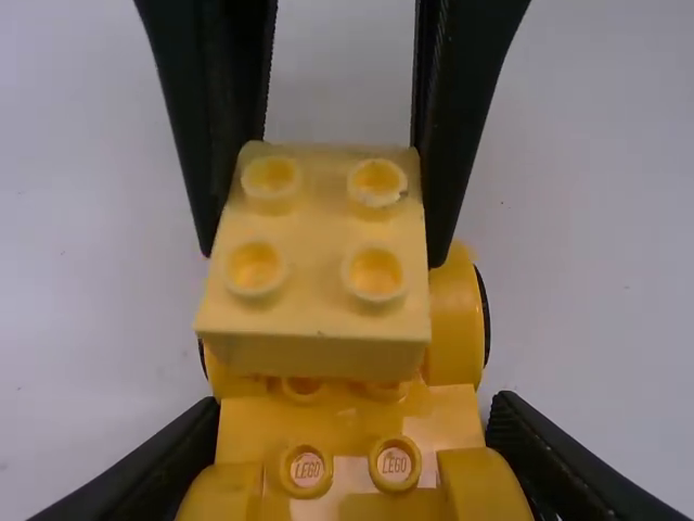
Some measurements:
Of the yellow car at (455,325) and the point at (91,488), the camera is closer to the point at (91,488).
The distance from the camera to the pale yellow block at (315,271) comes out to 64 mm.
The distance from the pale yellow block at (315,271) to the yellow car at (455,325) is 34 mm.
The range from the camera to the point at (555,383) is 106 mm.
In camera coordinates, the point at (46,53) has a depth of 187 mm.
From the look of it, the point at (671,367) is 108 mm from the camera.
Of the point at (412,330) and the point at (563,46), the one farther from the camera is the point at (563,46).
